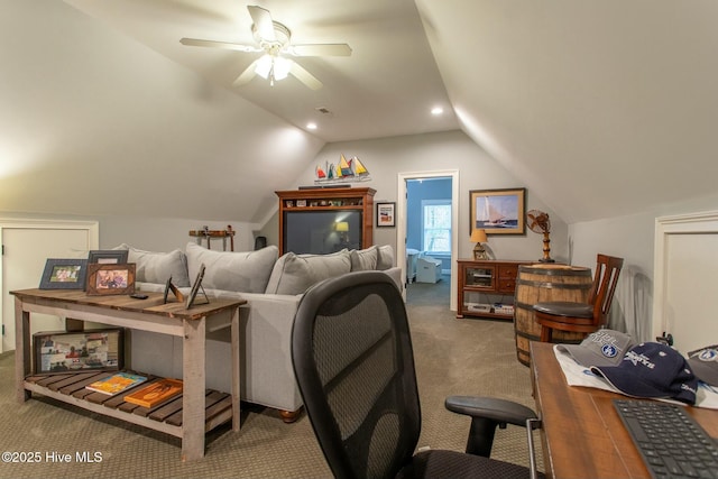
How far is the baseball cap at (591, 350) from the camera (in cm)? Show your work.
Endpoints: (556, 348), (634, 343)
True size: about 22.0 cm
Apparent size = sqrt((634 - 556)^2 + (348 - 343)^2) = 78 px
Focal length: about 340 px
Distance from the camera = focal length * true size / apparent size = 340 * 22.0 / 78 = 95.9 cm
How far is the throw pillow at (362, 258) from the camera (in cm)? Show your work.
Endpoints: (350, 258), (378, 258)
True size: about 22.1 cm
Apparent size = 378 - 350 = 28 px
Distance from the camera = focal length * true size / apparent size = 340 * 22.1 / 28 = 268.4 cm
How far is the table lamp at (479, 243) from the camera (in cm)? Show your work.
Endpoints: (478, 229), (479, 260)
True size: about 41.3 cm
Apparent size = sqrt((479 - 478)^2 + (260 - 229)^2) = 31 px
Distance from the camera = focal length * true size / apparent size = 340 * 41.3 / 31 = 453.0 cm
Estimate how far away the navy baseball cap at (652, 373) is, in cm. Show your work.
Endpoints: (591, 368), (698, 384)
True size: about 24.6 cm
Apparent size = sqrt((698 - 591)^2 + (384 - 368)^2) = 108 px
Distance from the camera = focal length * true size / apparent size = 340 * 24.6 / 108 = 77.4 cm
